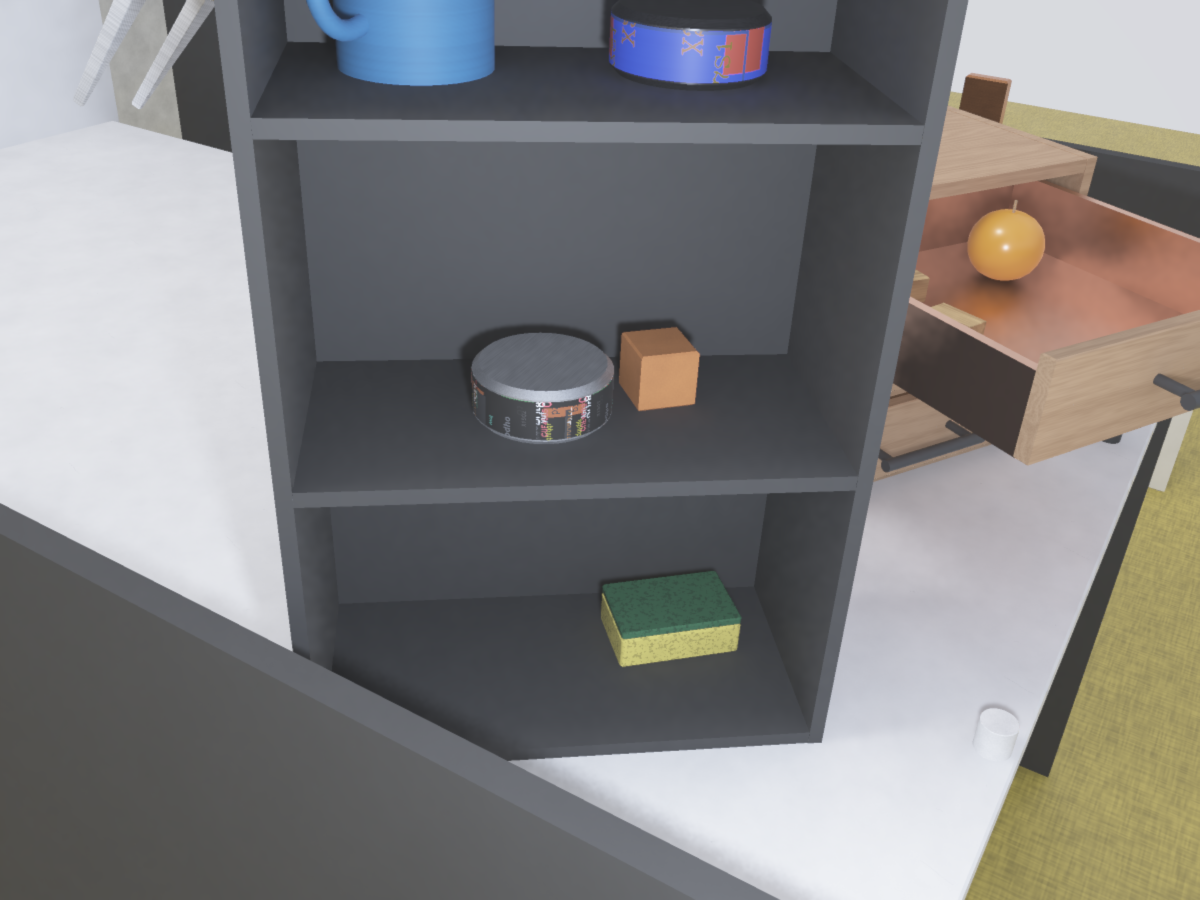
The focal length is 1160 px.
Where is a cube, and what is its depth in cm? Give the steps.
Position in the image: (658, 368)
Endpoints: (655, 329), (663, 407)
Span in the image = sqrt((663 - 655)^2 + (407 - 329)^2) = 78 px
Real span: about 5.0 cm
Depth = focal length * real span / span in the image = 1160 * 5.0 / 78 = 74.4 cm
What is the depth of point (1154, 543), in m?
2.195
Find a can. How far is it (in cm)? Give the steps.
Position in the image: (542, 388)
Endpoints: (472, 388), (612, 388)
Span in the image = 612 - 472 = 140 px
Real span: about 8.2 cm
Depth = focal length * real span / span in the image = 1160 * 8.2 / 140 = 67.9 cm
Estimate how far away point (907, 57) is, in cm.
57.5
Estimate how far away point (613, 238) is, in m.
0.733
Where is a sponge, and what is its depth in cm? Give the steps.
Position in the image: (669, 618)
Endpoints: (604, 626), (736, 608)
Span in the image = sqrt((736 - 604)^2 + (626 - 608)^2) = 133 px
Real span: about 9.4 cm
Depth = focal length * real span / span in the image = 1160 * 9.4 / 133 = 82.0 cm
